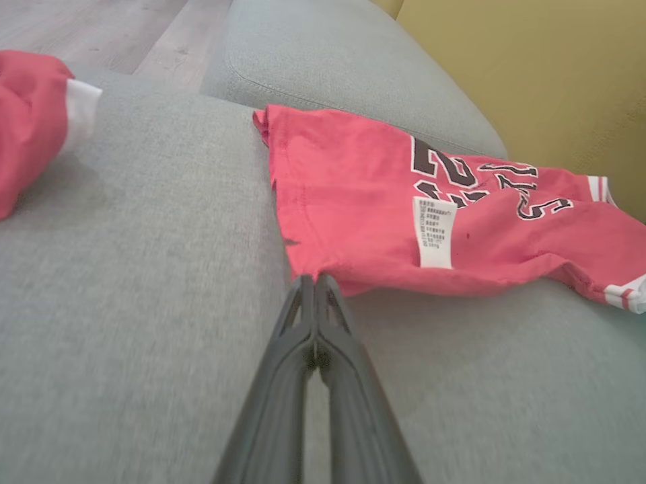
Prompt: From where this photo was taken, how far away is the garment at x=420, y=215?
Response: The distance from the camera to the garment at x=420, y=215 is 23.4 cm.

Prompt: how far is point x=422, y=111 from the yellow backrest at x=555, y=81 in real life
Response: The distance separating the yellow backrest at x=555, y=81 and point x=422, y=111 is roughly 29.2 cm.

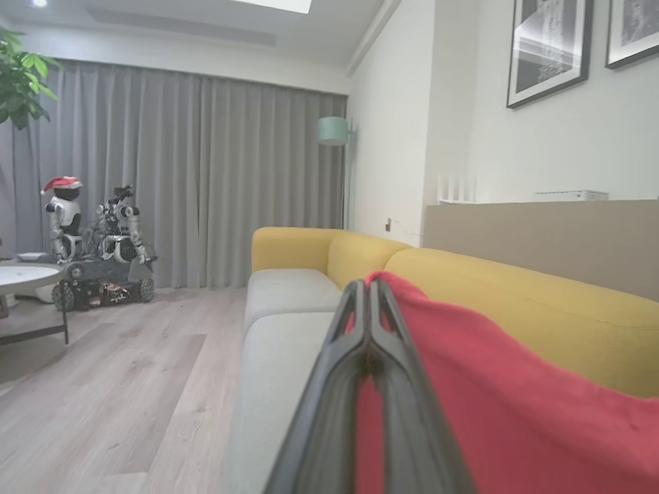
Prompt: From where this photo was taken, how far away is point x=20, y=145?
Response: The distance from the camera to point x=20, y=145 is 323.1 cm.

Prompt: how far is point x=438, y=206 from point x=87, y=37 in real life
Response: The distance separating point x=87, y=37 and point x=438, y=206 is roughly 354.6 cm.

